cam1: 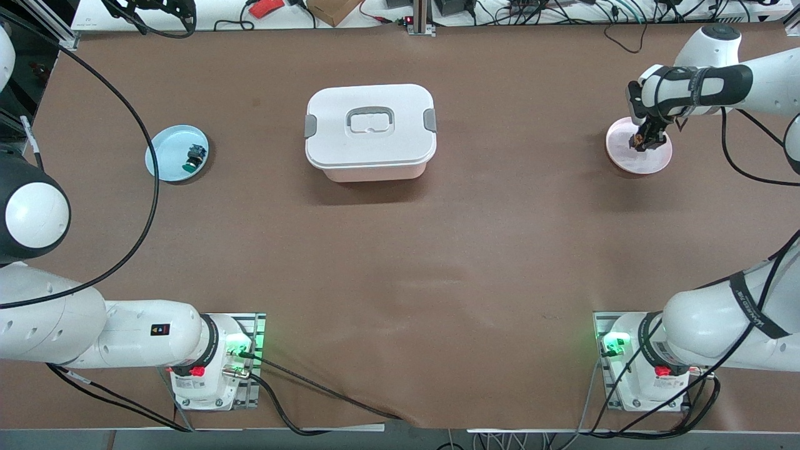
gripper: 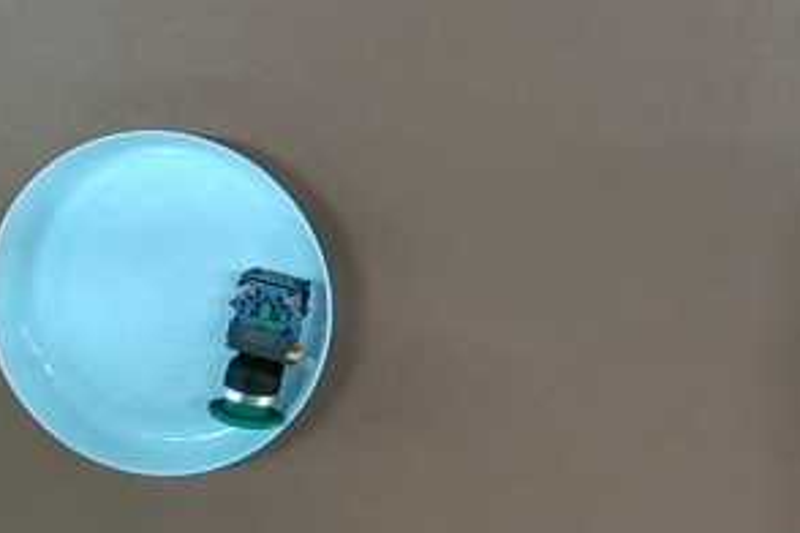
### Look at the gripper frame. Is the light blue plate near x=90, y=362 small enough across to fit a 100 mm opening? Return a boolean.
false

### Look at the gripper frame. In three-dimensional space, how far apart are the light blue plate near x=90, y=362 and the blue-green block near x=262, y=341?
A straight line from the light blue plate near x=90, y=362 to the blue-green block near x=262, y=341 would be 110 mm long.

